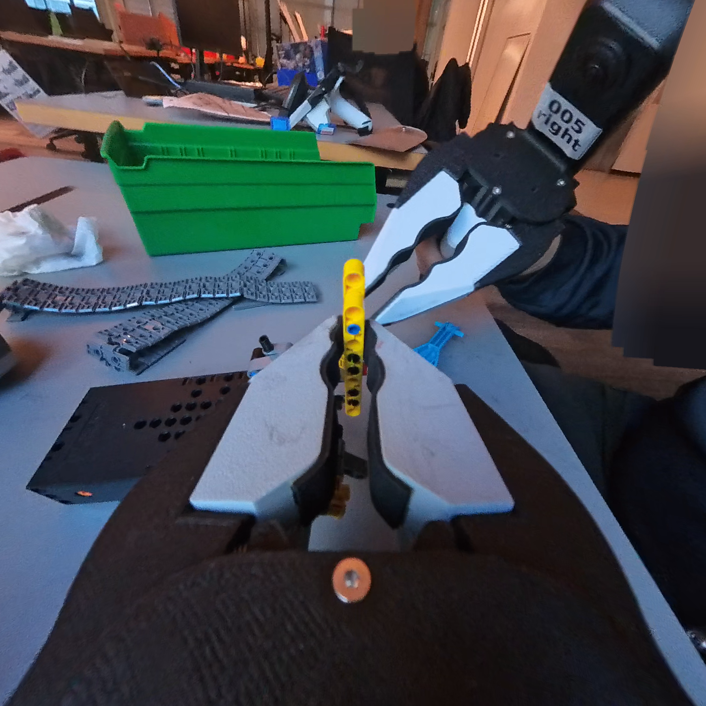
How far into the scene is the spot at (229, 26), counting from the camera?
118.4 cm.
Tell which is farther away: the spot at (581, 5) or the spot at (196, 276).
The spot at (581, 5).
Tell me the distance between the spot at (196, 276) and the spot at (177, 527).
30.3 cm.
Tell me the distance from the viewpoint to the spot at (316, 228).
43.2 cm.
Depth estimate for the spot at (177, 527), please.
6.1 cm.
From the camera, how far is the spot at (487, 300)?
175.1 cm.
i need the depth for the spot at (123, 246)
38.4 cm.
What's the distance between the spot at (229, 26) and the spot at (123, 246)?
134.4 cm.
